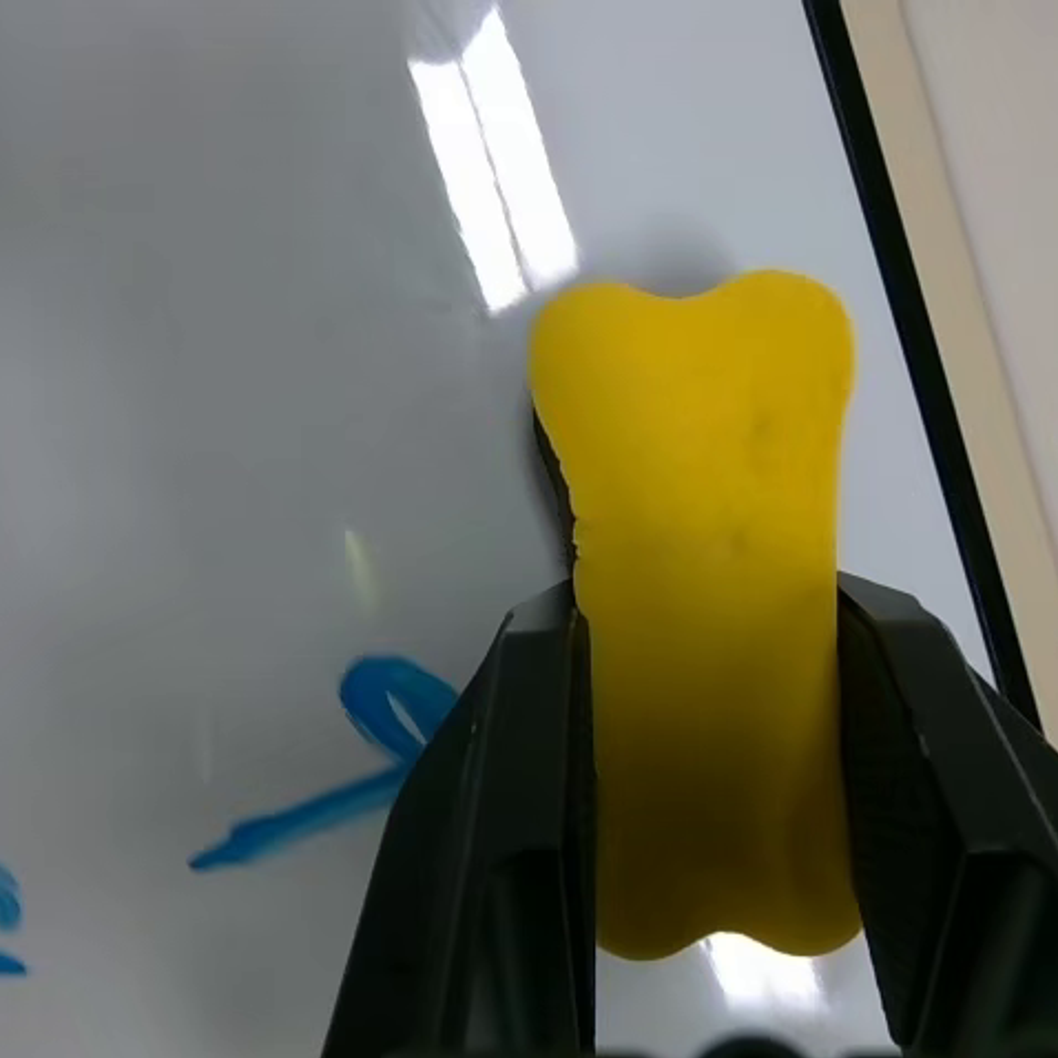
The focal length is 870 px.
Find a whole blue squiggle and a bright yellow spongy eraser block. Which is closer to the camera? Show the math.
Whole blue squiggle: at (379, 685), depth ~ 11.2 cm
Bright yellow spongy eraser block: at (689, 410), depth ~ 8.8 cm
Depths: 8.8 < 11.2
Closer to the camera: bright yellow spongy eraser block
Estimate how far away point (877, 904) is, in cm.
7.7
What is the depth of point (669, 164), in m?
0.106
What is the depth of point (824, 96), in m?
0.109
